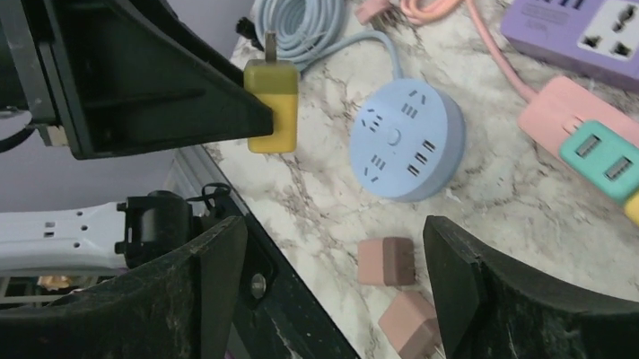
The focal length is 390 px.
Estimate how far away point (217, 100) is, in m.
0.181
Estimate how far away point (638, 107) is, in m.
0.248
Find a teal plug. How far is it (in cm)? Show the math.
Location: (598, 153)
Edge pixels: (591, 182), (624, 140)
Size in pixels = √((624 − 591)² + (182 − 140)²) = 53 px
Real size ≈ 2.5 cm
Distance from the camera = focal length × real size ÷ size in pixels = 390 × 2.5 ÷ 53 = 18.4 cm
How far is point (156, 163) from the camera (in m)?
0.716
